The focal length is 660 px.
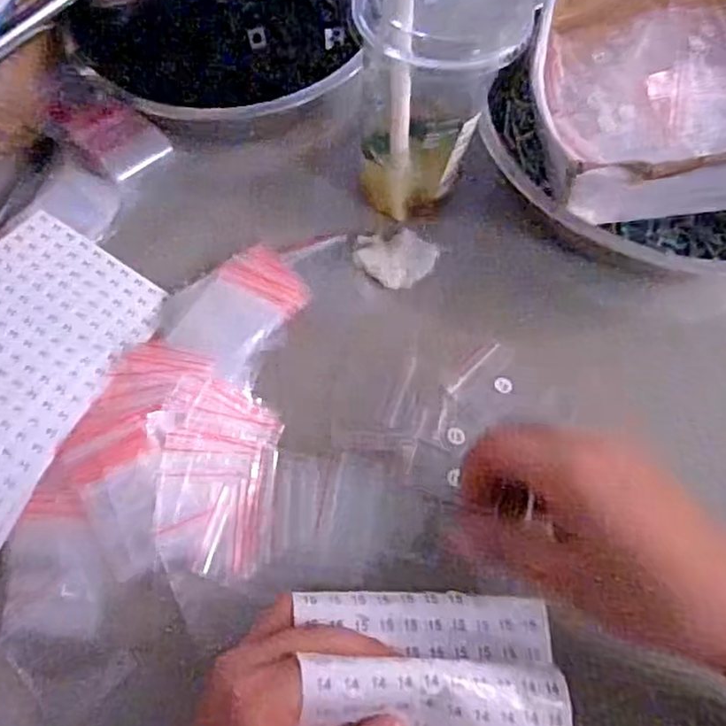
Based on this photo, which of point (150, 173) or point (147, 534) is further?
point (150, 173)

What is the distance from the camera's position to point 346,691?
29.5 centimetres

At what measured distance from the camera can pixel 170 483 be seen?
1.214ft

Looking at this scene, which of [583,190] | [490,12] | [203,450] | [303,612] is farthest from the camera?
[490,12]

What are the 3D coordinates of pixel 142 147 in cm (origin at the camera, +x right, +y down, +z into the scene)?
(-17.0, -16.5, 46.7)

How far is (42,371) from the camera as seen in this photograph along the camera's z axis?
0.373 m

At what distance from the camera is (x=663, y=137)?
0.427 meters

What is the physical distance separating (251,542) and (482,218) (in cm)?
26.7

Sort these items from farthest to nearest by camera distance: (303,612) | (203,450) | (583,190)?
(583,190) → (203,450) → (303,612)

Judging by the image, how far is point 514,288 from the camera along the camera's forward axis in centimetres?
45.4

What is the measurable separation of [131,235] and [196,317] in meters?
0.084

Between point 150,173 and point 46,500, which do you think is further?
point 150,173

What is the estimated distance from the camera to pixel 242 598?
1.199ft

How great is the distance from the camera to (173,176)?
46.5 centimetres

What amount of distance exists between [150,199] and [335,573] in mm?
283

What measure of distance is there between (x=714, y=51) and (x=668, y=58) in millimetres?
30

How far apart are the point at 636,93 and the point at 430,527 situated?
29.9 cm

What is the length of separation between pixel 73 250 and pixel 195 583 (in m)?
0.231

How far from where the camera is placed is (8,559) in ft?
1.119

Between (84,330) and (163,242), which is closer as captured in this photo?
(84,330)

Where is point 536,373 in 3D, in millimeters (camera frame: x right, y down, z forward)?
(101, 4, 434)

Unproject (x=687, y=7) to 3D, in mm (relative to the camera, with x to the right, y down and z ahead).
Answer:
(213, -243, 469)

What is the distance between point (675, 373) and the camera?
45.2 centimetres
